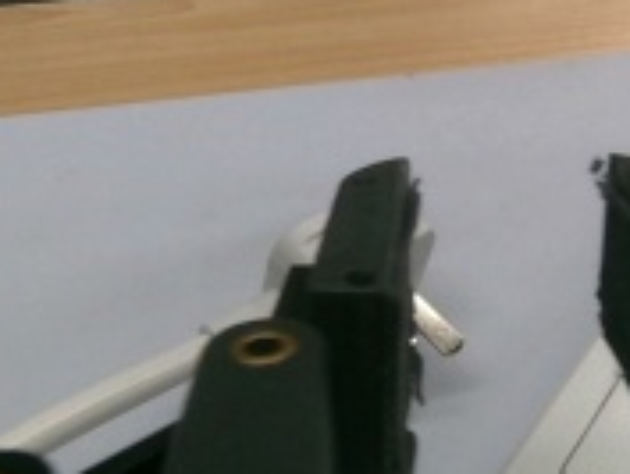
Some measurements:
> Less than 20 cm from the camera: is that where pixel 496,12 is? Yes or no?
no
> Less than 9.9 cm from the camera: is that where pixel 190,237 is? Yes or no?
no
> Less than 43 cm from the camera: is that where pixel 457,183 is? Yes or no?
yes
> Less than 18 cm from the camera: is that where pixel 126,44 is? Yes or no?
no
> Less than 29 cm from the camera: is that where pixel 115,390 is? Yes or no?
yes
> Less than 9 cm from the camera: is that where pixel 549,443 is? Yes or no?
no
